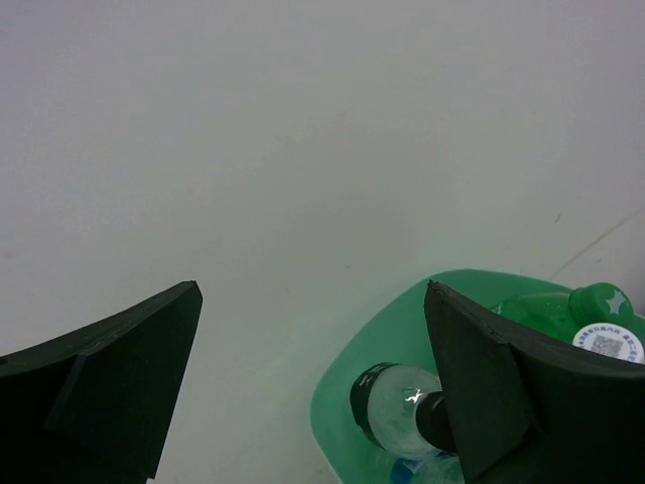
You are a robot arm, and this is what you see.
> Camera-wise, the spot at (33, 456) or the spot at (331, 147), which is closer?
the spot at (33, 456)
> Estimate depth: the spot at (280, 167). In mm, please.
311 millimeters
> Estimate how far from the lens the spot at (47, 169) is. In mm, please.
256 millimeters
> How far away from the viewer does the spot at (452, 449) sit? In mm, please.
218 millimeters
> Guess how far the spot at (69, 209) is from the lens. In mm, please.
268 millimeters
